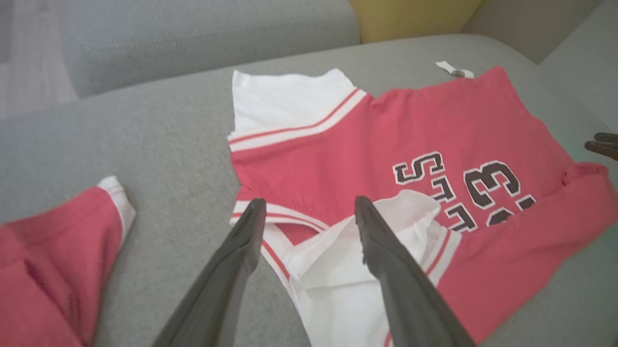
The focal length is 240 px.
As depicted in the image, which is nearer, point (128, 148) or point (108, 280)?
point (108, 280)

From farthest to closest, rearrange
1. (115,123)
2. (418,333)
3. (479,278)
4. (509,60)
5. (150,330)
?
1. (509,60)
2. (115,123)
3. (479,278)
4. (150,330)
5. (418,333)

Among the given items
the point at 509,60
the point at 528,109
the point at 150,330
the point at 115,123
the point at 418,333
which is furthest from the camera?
the point at 509,60

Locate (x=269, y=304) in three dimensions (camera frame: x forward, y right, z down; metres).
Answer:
(0.156, -0.026, 0.081)

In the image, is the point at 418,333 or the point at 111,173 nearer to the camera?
the point at 418,333

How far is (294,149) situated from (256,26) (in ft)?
1.062

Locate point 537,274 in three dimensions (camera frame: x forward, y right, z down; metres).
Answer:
(0.196, 0.199, 0.080)

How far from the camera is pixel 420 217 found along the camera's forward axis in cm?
17.1

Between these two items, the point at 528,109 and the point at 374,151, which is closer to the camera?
the point at 374,151

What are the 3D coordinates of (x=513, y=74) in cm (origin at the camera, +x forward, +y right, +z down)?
(40.9, 36.8, -19.8)

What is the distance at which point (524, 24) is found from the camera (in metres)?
0.549

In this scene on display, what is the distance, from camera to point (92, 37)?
31.8 cm

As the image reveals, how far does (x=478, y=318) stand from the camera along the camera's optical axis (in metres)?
0.167

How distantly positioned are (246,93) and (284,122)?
62 mm

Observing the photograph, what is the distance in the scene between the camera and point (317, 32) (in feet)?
1.529

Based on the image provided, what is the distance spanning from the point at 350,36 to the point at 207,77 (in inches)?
15.46

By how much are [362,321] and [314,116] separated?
187 millimetres

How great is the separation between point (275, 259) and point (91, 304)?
111 millimetres

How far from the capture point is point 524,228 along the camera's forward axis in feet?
0.697

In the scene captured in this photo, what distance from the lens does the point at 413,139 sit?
25.0 centimetres

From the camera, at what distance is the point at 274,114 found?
238 mm

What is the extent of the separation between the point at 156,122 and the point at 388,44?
381 millimetres

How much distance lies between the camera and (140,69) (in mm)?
344
